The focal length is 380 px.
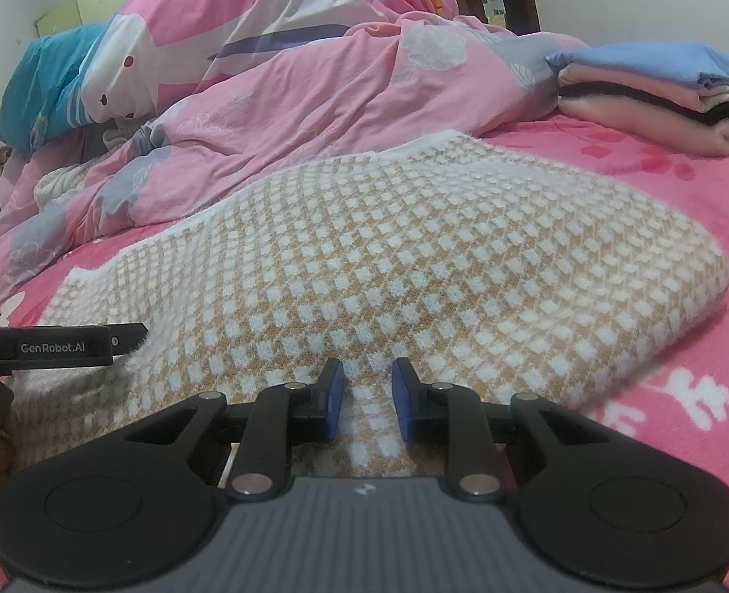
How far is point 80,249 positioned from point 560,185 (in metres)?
0.748

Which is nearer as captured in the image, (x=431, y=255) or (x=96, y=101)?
(x=431, y=255)

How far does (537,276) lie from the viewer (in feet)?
0.554

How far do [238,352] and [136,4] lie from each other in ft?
2.631

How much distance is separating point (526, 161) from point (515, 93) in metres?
0.297

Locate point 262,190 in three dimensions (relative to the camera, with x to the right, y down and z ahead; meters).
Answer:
(-0.068, -0.070, 0.245)

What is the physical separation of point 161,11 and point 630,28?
1.605 meters

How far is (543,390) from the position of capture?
0.121 m

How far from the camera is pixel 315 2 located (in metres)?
0.522

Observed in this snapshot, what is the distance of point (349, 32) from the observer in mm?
528

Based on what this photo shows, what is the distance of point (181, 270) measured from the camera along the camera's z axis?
0.223m

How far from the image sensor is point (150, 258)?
0.272 meters

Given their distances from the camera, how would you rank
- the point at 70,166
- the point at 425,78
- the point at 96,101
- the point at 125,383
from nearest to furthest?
the point at 125,383 < the point at 425,78 < the point at 96,101 < the point at 70,166

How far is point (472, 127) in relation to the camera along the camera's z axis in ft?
1.489

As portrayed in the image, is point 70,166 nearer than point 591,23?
Yes

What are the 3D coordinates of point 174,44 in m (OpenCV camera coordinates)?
(-0.349, -0.456, 0.536)

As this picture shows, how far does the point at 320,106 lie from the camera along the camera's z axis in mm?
489

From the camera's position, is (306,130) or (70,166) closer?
(306,130)

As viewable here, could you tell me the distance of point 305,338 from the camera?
14.9cm

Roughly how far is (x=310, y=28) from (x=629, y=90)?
19.96 inches

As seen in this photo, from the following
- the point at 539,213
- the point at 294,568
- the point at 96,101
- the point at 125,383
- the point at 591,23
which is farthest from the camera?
the point at 591,23

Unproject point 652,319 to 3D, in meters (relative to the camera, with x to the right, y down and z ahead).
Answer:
(0.122, 0.011, 0.131)

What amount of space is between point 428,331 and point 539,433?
7.8 cm
